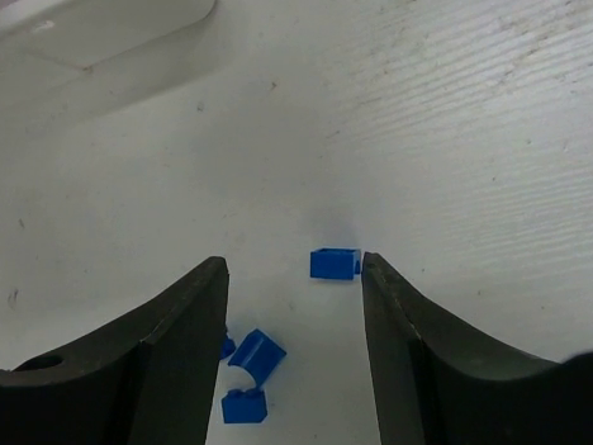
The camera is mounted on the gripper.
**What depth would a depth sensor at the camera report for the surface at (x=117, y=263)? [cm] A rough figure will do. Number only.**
22

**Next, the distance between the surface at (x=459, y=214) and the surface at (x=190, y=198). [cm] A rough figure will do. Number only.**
11

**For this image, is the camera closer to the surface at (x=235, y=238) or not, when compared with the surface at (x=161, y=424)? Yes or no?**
no

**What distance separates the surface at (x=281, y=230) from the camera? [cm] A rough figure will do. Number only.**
20

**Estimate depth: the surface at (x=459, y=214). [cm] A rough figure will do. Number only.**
18

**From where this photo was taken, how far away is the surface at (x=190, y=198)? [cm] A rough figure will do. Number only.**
21

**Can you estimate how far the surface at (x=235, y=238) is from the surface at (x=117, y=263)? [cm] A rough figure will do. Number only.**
6

